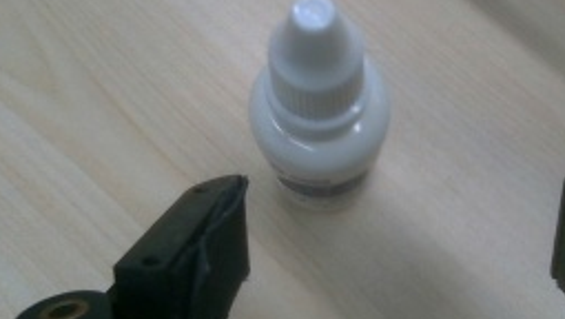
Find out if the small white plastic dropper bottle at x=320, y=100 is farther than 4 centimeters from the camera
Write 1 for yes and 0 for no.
1
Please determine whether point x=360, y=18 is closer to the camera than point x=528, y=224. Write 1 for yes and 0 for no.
0
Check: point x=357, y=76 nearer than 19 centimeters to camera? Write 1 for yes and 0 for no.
1
